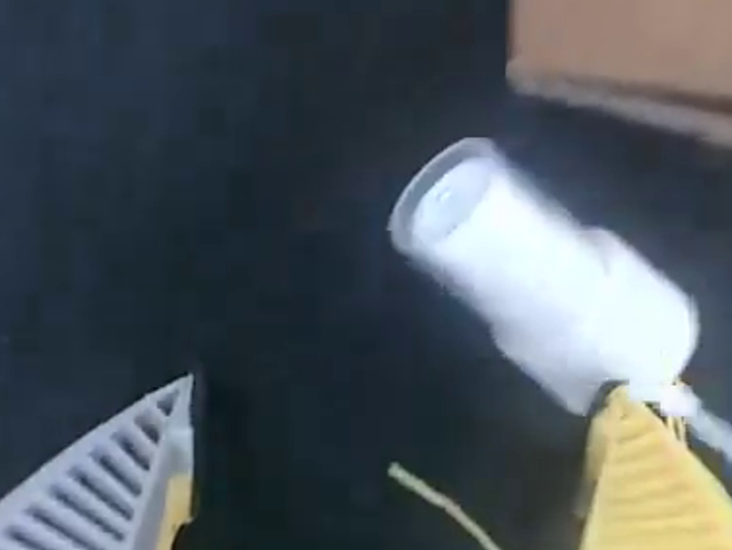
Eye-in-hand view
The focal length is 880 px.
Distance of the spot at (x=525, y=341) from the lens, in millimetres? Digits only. 140
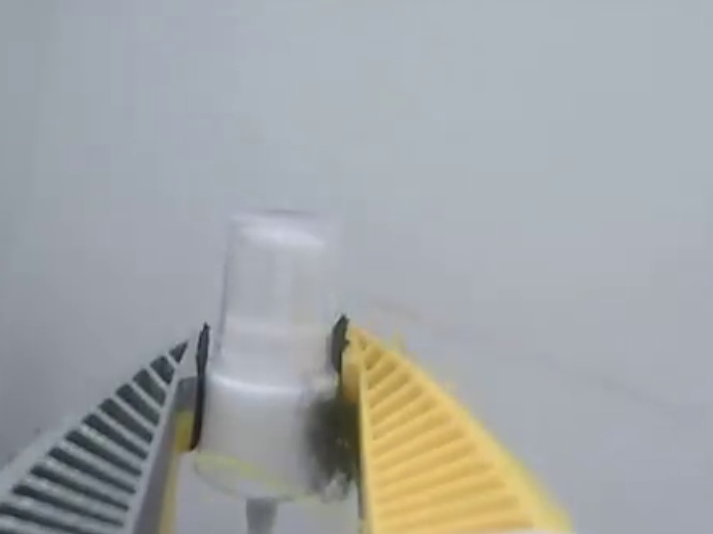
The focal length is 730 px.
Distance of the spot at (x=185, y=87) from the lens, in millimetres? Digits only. 843
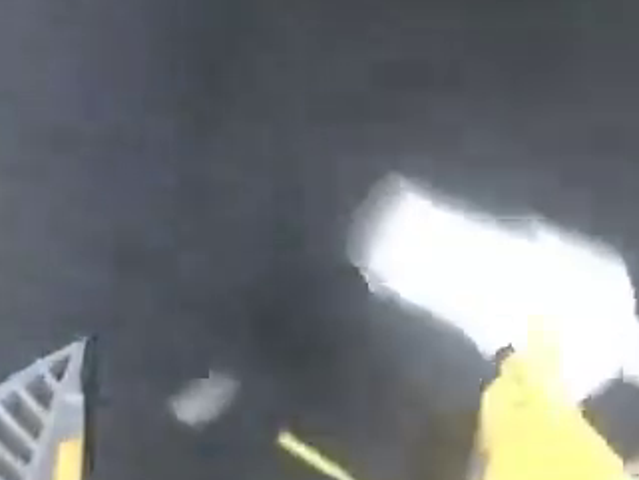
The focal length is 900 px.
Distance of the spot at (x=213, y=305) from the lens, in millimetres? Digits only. 167
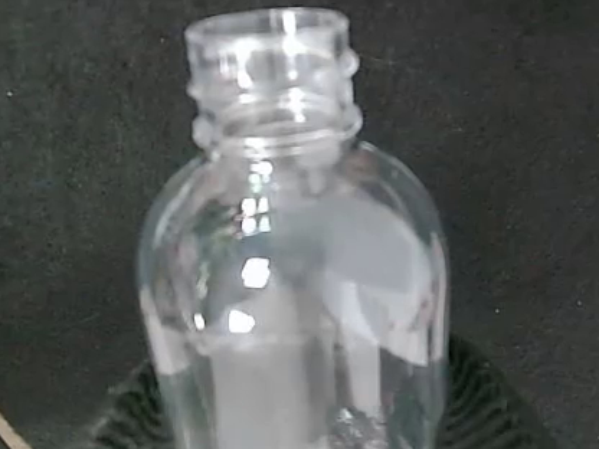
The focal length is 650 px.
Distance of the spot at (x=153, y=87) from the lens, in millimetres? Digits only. 169
